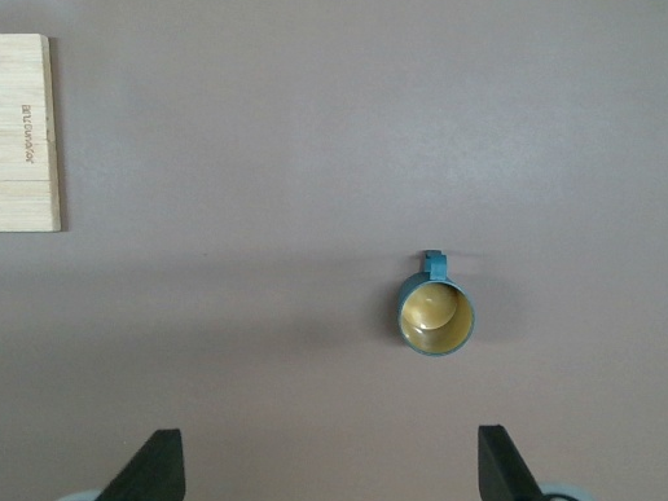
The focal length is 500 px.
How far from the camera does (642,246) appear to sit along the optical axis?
23.10 inches

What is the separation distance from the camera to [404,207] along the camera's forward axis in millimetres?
613

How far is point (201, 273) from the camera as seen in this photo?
649 millimetres

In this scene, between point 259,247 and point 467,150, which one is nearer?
point 467,150

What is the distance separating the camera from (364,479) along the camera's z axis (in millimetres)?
657

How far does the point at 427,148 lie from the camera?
0.603 meters

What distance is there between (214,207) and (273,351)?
7.78 inches

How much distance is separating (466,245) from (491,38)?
0.248m

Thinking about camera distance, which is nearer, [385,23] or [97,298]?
[385,23]

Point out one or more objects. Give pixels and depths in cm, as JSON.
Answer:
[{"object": "cup", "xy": [438, 315], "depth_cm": 62.0}]

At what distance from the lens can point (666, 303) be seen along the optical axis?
59.1 centimetres

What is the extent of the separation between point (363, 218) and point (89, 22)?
411 mm

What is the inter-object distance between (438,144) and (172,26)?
1.157 feet

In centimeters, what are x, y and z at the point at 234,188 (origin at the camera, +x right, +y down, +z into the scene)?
(-12.2, -7.7, 63.3)

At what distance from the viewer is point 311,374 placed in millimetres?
649

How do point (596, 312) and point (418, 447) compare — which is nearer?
point (596, 312)

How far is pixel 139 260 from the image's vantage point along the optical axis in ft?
2.152

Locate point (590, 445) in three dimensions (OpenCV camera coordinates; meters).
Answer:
(0.331, 0.252, 0.620)
